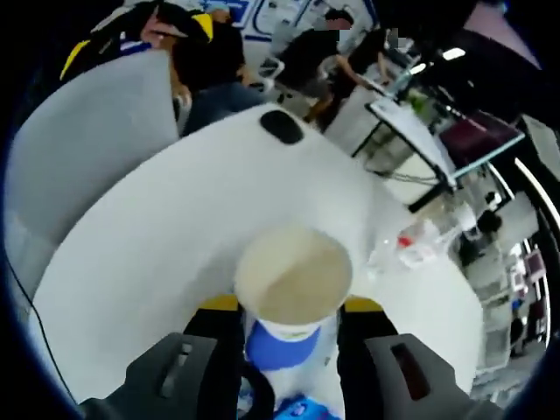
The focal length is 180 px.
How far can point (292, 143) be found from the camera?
343 millimetres

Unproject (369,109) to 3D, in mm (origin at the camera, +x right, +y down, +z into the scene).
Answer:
(167, -214, 314)

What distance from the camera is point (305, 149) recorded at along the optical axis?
0.36 meters

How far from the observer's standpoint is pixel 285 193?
277 mm

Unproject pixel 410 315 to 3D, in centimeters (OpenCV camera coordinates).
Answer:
(22.5, 18.8, 24.9)

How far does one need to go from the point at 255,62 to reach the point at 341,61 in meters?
0.73

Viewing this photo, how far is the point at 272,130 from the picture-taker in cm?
33.6

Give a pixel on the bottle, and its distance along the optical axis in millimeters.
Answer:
(411, 247), 199 millimeters

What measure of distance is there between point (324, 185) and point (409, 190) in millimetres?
1720

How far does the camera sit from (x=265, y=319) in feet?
0.26

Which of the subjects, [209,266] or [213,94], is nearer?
[209,266]

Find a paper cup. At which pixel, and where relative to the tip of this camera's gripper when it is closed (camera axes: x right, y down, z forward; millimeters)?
(292, 282), offset (-9, -18, -33)

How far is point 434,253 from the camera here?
0.588ft

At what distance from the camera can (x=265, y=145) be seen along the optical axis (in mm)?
316

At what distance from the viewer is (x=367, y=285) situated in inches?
9.82

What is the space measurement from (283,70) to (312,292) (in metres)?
1.55

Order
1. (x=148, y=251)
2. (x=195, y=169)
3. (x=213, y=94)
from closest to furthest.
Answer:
(x=148, y=251)
(x=195, y=169)
(x=213, y=94)

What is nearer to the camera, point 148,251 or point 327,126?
point 148,251

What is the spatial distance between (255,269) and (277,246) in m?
0.02
